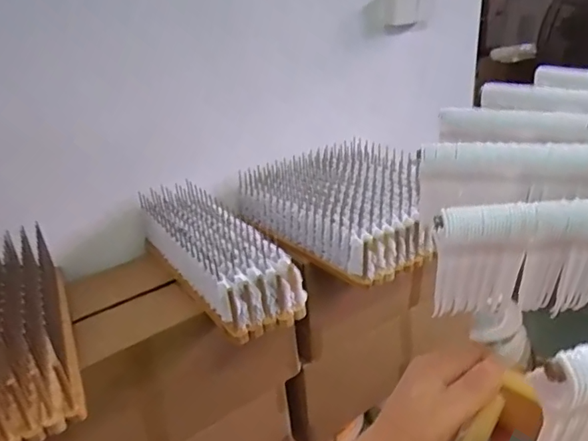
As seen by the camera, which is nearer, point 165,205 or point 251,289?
point 251,289

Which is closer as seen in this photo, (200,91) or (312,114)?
(200,91)

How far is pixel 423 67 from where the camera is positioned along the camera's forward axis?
1.516 m

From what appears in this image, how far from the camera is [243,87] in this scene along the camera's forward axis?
3.679 feet

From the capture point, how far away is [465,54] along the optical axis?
1.579m

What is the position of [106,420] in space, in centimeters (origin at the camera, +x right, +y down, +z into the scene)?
(-34.8, 37.1, 89.4)

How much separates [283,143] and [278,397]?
0.651 m

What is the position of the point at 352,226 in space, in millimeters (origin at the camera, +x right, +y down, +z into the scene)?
(124, 13, 1023)

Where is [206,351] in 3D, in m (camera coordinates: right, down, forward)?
(-0.178, 0.268, 0.980)

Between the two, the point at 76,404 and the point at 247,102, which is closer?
the point at 76,404

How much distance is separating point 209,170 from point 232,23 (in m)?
0.343

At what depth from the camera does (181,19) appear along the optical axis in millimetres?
866

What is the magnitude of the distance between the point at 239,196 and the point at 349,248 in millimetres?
396

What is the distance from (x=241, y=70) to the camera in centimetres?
109.7

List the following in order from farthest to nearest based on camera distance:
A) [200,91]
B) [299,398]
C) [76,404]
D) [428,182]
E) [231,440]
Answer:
[299,398], [231,440], [200,91], [76,404], [428,182]

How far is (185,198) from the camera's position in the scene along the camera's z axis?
1103 mm

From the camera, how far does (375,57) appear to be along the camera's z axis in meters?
1.420

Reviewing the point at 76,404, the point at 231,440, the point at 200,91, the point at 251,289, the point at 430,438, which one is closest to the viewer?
the point at 430,438

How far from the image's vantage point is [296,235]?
1135 mm

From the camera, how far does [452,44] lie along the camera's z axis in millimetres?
1541

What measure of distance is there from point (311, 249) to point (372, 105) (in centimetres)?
58.4

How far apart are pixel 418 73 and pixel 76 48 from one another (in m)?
1.172

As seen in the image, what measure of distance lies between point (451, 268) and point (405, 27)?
1348 millimetres
